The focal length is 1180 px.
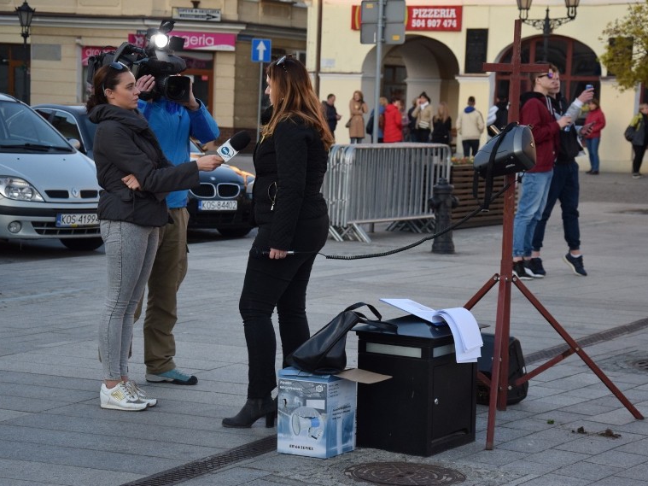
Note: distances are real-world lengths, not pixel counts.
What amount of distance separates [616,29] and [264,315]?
18985 mm

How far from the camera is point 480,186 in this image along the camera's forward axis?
1731cm

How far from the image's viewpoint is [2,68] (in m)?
41.0

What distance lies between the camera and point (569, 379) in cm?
712

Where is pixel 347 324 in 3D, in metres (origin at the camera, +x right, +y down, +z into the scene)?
(0.11, 0.38, 5.41)

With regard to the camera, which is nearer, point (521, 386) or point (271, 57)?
point (521, 386)

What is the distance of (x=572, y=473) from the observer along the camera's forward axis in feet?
16.9

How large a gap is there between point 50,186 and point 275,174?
7.47 metres

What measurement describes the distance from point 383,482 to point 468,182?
1214 centimetres

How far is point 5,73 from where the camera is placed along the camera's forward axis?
134 feet

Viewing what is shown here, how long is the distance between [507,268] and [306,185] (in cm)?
115

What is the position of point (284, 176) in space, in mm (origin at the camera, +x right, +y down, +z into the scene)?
(-186, -316, 5592)

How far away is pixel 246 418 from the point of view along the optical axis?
19.1 ft

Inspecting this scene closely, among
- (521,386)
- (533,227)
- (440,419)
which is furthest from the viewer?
(533,227)

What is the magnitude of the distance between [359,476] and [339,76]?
33.4 m

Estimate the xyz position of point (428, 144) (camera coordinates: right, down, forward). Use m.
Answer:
(1.45, -1.36, 16.33)

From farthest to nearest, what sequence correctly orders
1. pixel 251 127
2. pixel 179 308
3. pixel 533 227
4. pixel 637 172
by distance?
pixel 251 127, pixel 637 172, pixel 533 227, pixel 179 308

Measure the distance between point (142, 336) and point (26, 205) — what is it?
479 centimetres

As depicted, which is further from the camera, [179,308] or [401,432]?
[179,308]

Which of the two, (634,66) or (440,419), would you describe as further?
(634,66)

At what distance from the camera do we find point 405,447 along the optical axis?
5435 millimetres

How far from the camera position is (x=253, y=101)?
38270 millimetres

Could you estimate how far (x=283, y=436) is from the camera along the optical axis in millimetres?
5400
